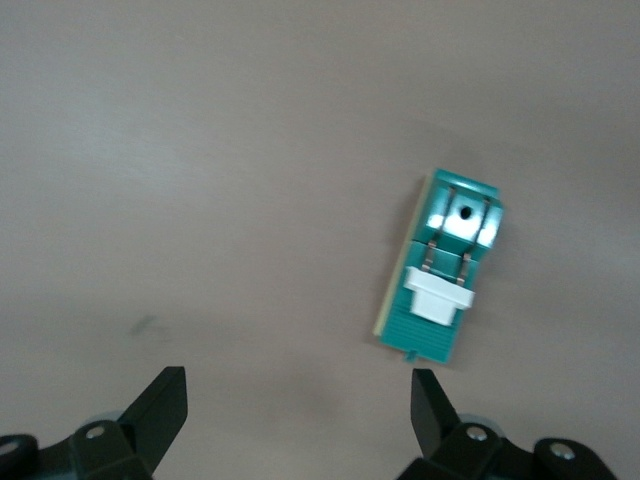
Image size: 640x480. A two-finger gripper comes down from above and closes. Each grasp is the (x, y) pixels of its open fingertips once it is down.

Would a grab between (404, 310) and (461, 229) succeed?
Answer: No

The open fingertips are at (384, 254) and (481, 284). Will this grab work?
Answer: Yes

